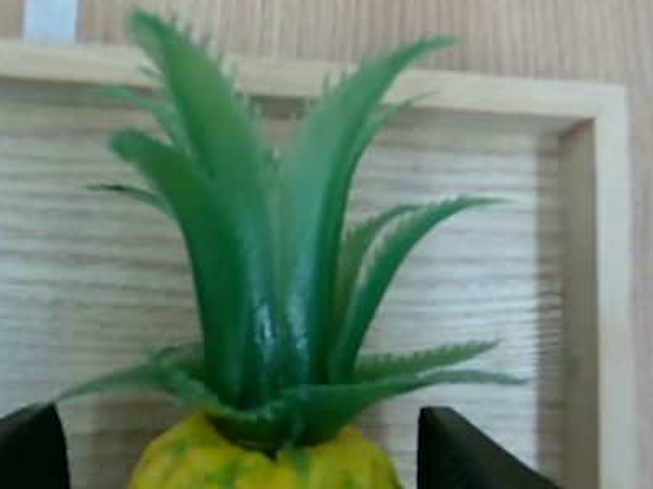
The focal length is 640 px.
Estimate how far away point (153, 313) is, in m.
0.138
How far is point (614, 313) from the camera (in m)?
0.133
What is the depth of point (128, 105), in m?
0.139
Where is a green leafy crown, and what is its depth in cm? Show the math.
Position in the image: (288, 285)
Opposite edges: (285, 444), (316, 103)
Size in the image = sqrt((316 - 285)^2 + (444 - 103)^2) = 342 px
Real size: about 5.0 cm
Depth = focal length * real size / size in the image = 640 * 5.0 / 342 = 9.4 cm
